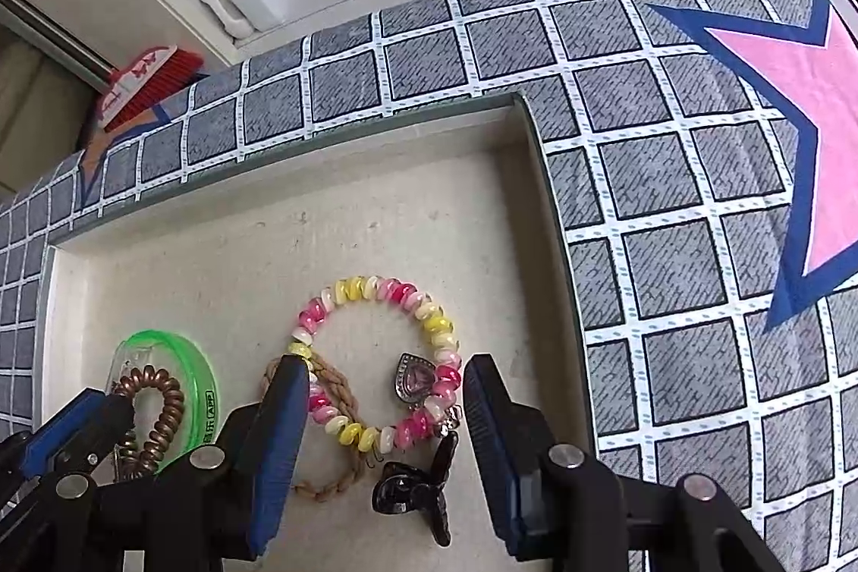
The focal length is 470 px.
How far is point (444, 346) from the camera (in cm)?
16.1
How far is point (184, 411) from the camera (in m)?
0.20
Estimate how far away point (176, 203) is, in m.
0.21
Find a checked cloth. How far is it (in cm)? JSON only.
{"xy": [699, 188], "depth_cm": 15.2}
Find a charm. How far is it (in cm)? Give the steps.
Location: (414, 379)
Endpoints: (406, 404), (420, 356)
Span in pixels = √((420 − 406)² + (404 − 356)²) = 50 px
Real span ≈ 1.9 cm
Depth = focal length × real span / span in pixels = 470 × 1.9 / 50 = 17.9 cm
